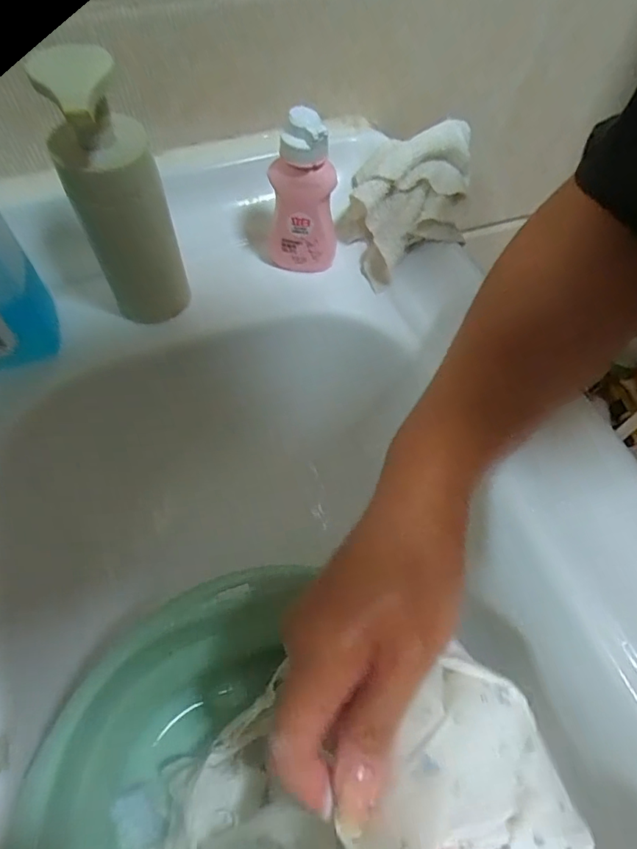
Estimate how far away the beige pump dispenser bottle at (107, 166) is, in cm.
28.9
